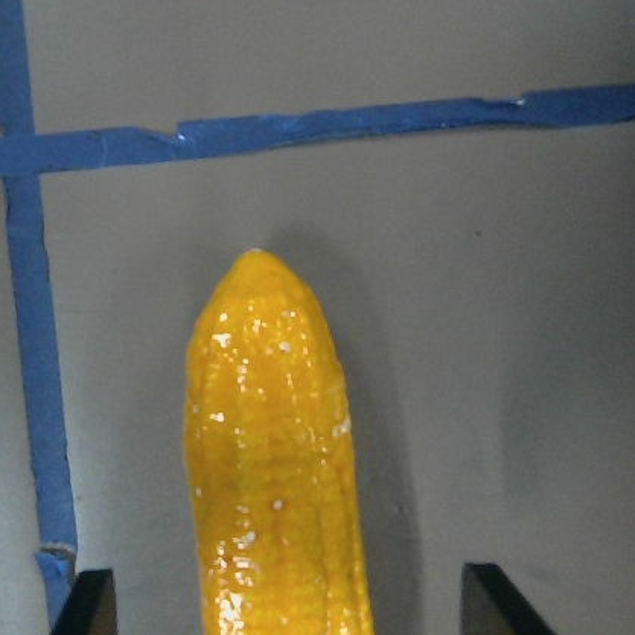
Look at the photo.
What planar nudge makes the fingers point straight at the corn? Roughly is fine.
Jog 0cm to the left and 3cm up.
